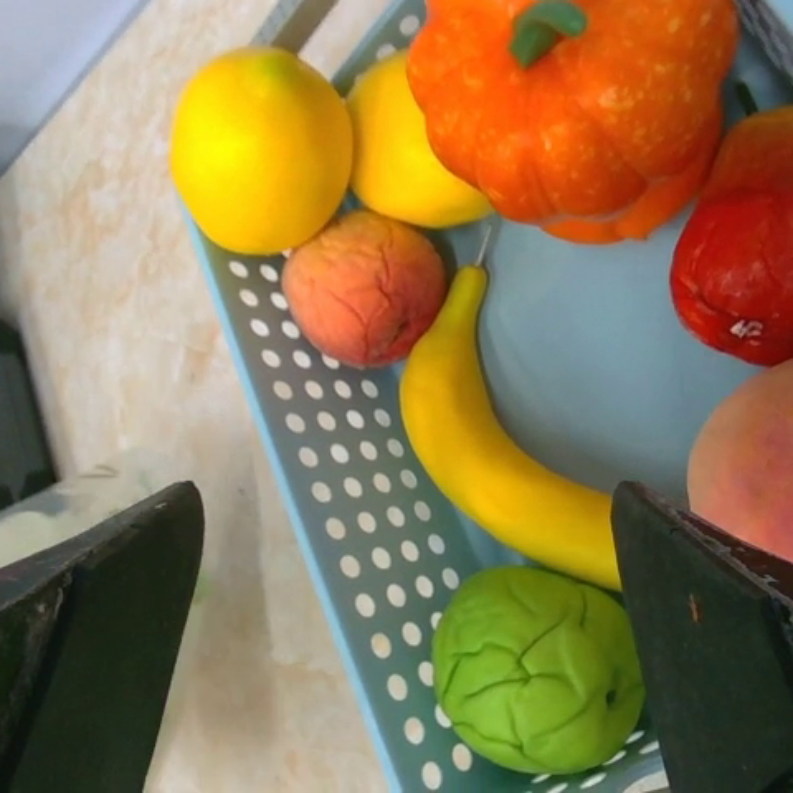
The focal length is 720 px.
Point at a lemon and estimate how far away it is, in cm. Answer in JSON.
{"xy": [263, 131], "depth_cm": 23.8}
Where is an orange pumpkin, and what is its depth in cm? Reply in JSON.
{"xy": [564, 90], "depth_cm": 16.0}
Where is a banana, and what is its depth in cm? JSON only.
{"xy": [541, 512], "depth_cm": 24.5}
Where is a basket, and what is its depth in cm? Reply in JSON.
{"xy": [603, 400], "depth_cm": 26.9}
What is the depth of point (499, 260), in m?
0.30
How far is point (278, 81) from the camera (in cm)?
23.6
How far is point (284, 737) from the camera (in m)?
0.39
